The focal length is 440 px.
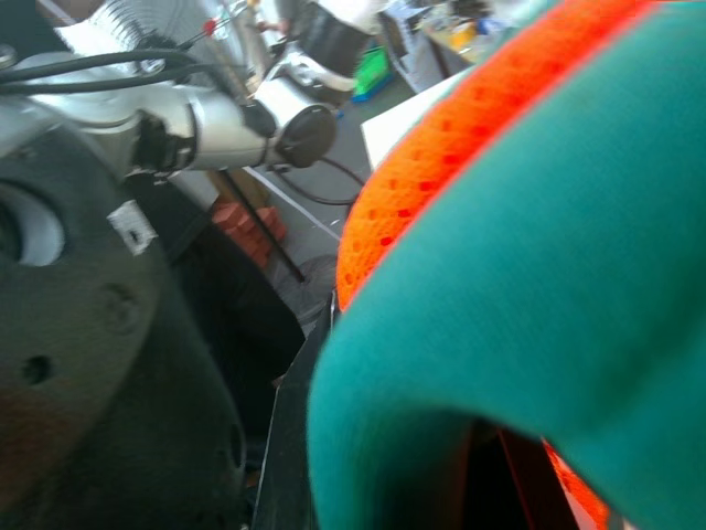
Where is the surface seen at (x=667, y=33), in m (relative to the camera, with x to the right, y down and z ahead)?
(0.038, -0.027, 0.051)

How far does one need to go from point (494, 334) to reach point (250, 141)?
0.34 metres

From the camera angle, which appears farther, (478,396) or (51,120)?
(51,120)

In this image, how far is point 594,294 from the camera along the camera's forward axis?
5.3 centimetres

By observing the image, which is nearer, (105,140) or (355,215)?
(355,215)

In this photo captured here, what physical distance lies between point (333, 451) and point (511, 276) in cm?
3.2

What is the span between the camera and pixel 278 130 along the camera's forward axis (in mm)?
373

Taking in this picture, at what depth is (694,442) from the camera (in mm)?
58

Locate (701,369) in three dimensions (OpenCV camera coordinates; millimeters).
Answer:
(46, 14, 56)

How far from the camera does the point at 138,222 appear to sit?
19.0cm

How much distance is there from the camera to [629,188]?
0.05 meters

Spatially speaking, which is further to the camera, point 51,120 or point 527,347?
point 51,120

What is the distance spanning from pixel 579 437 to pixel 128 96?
0.979 ft

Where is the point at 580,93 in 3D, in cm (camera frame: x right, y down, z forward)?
(2.8, -2.1, 5.2)

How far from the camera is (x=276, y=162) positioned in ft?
1.29

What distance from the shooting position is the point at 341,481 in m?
0.06

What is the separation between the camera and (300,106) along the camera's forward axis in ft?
1.22

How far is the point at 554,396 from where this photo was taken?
2.25 inches

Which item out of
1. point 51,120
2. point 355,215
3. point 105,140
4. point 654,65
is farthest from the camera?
point 105,140

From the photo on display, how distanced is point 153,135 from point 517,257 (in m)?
0.30

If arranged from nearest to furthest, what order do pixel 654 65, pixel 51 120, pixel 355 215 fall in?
pixel 654 65 → pixel 355 215 → pixel 51 120

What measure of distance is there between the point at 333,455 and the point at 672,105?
0.06 m

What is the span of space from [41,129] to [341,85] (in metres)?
0.26
